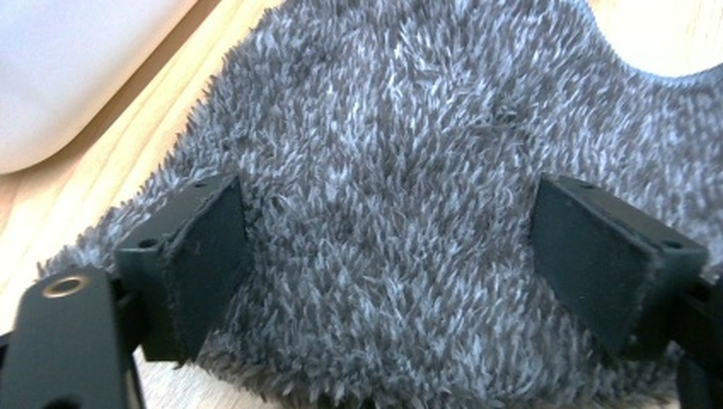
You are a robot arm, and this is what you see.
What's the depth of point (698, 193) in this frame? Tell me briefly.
It's roughly 9.9 cm from the lens.
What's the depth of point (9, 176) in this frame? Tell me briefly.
It's roughly 13.0 cm from the lens.
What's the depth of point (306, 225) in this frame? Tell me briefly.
It's roughly 10.1 cm from the lens.
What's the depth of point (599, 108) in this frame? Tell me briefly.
It's roughly 11.3 cm from the lens.
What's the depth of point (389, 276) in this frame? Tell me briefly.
It's roughly 9.5 cm from the lens.
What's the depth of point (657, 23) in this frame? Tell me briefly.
It's roughly 14.0 cm from the lens.
